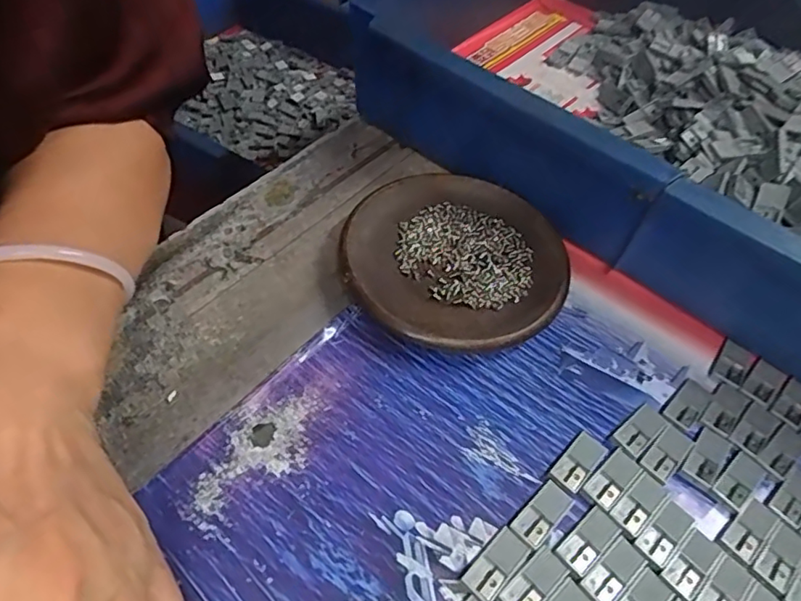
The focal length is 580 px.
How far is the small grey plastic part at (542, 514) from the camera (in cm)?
23.2
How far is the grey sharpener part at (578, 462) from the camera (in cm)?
24.7
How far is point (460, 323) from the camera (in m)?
0.293
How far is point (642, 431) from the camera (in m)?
0.256
